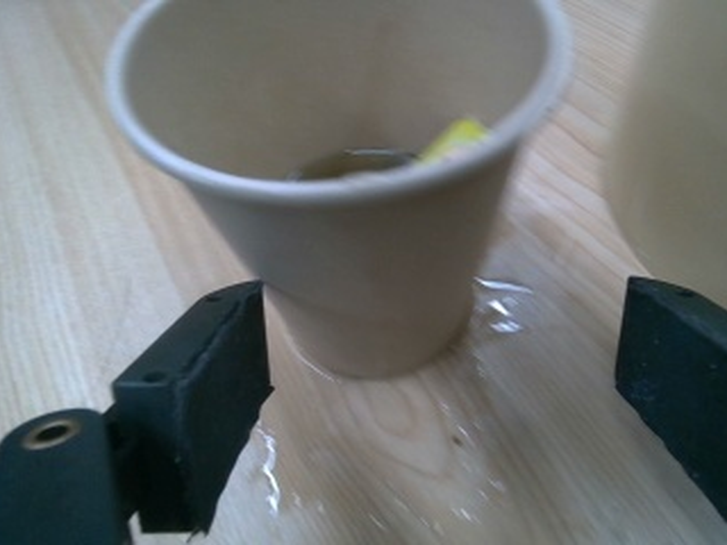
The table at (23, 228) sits 18.1 cm from the camera.
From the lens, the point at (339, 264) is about 7.8 cm away.
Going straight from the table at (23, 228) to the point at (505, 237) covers 16.6 cm.
